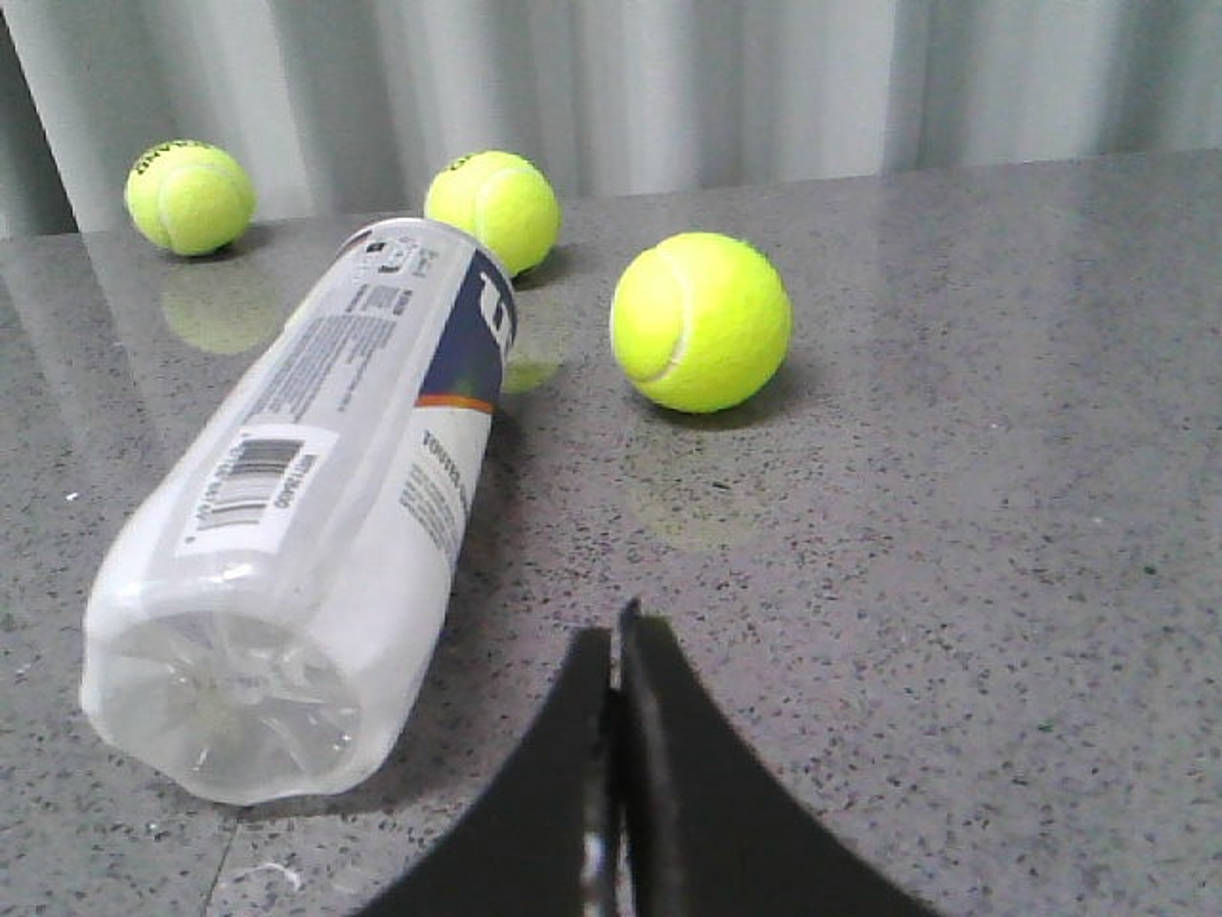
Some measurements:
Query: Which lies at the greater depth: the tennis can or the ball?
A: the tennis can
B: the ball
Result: B: the ball
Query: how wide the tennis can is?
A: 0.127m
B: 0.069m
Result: B: 0.069m
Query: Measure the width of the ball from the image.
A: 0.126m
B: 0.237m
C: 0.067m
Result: C: 0.067m
